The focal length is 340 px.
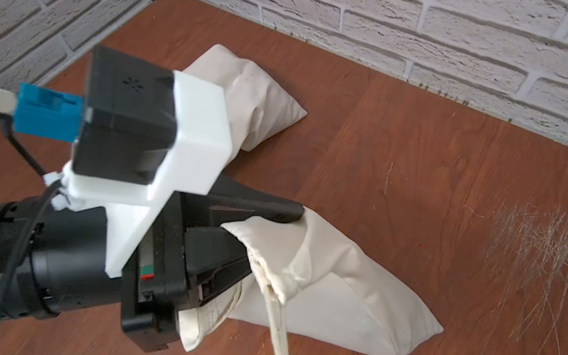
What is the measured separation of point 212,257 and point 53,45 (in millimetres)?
738

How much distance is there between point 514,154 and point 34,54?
2.843 ft

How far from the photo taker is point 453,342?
36.4cm

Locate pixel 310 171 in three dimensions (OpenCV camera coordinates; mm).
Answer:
(40, -7, 504)

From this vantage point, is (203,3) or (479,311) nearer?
(479,311)

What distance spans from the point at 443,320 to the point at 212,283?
30.7 centimetres

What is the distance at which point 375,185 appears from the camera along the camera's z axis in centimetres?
48.3

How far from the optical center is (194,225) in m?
0.186

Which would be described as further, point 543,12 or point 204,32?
point 204,32

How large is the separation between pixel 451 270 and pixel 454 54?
0.321m

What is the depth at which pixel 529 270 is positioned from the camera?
40.1cm

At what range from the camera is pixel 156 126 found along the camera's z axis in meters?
0.115

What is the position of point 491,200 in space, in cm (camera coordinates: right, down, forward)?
(28.4, 3.0, 45.6)

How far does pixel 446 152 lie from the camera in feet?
1.653

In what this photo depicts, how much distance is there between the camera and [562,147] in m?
0.494

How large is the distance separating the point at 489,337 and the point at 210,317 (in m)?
0.332

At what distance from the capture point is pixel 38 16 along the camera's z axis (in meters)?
0.665

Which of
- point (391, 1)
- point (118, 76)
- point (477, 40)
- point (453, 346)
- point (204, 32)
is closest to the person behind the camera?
point (118, 76)

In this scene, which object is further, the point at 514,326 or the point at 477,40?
the point at 477,40

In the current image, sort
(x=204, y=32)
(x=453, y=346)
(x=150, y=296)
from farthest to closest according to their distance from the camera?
(x=204, y=32) > (x=453, y=346) > (x=150, y=296)

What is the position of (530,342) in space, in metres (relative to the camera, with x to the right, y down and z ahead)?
(0.272, 0.170, 0.359)

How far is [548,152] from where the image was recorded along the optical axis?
492 millimetres

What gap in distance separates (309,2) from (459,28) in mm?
260
